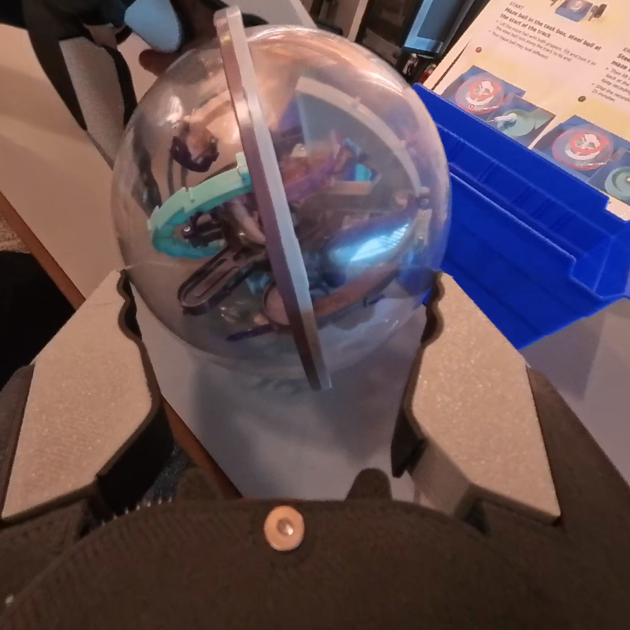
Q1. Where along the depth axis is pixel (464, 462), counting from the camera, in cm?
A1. Around 6.8 centimetres.

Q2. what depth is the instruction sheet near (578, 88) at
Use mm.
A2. Approximately 394 millimetres.

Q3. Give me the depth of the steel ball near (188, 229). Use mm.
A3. Maybe 102 millimetres.

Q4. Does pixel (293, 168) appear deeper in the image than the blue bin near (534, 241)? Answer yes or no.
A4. no

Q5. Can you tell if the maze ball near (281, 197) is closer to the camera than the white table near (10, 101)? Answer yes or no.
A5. yes

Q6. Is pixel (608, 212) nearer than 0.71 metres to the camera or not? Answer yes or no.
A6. yes

